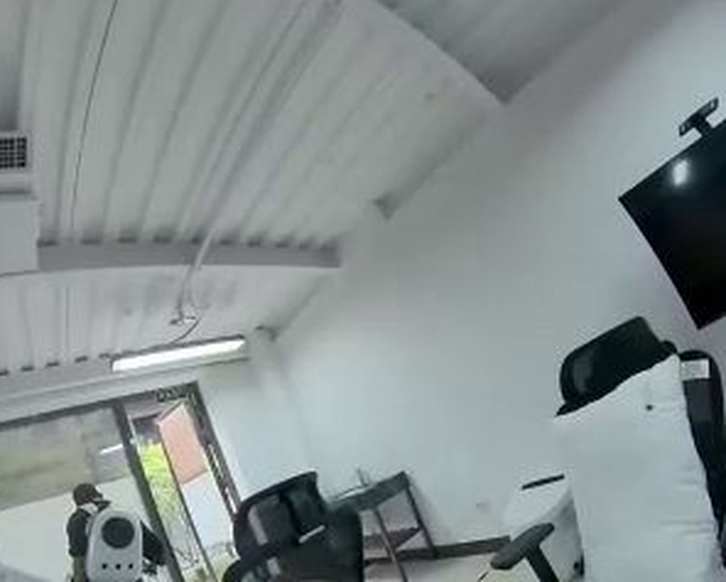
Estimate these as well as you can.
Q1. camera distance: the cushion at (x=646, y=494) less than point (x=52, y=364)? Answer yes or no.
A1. yes

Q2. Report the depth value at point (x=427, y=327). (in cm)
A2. About 287.0 cm from the camera.

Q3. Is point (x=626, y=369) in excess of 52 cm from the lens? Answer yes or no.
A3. yes

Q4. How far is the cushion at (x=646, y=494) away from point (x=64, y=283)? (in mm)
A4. Best guess: 3093 mm.

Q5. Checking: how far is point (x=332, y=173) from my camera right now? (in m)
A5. Roughly 2.685 m.

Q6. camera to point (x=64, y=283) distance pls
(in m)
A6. That's 2.122 m.

